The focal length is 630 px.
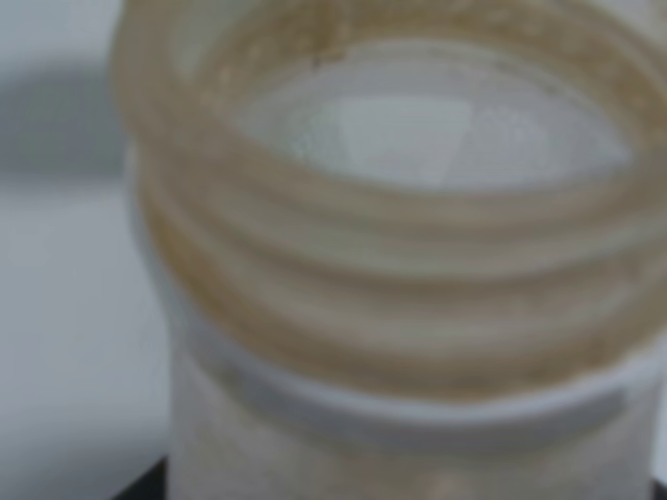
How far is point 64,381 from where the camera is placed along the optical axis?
0.13m

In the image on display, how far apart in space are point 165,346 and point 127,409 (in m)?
0.01

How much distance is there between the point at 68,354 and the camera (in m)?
0.13

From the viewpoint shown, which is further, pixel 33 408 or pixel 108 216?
pixel 108 216

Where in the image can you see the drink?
[396,313]

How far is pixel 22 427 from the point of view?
0.405ft

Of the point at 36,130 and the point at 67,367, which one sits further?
the point at 36,130

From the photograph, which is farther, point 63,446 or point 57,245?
point 57,245

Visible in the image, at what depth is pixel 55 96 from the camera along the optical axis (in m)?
0.19

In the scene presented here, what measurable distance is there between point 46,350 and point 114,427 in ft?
0.08

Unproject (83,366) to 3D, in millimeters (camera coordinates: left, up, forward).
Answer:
(51, -25, 132)

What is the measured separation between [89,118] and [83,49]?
3.5cm

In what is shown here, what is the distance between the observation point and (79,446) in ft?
0.40

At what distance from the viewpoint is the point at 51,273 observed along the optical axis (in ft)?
0.48

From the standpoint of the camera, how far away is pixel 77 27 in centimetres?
21.1

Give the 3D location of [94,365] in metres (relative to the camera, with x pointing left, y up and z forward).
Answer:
(0.049, -0.025, 0.132)

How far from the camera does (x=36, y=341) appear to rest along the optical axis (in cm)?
13.6
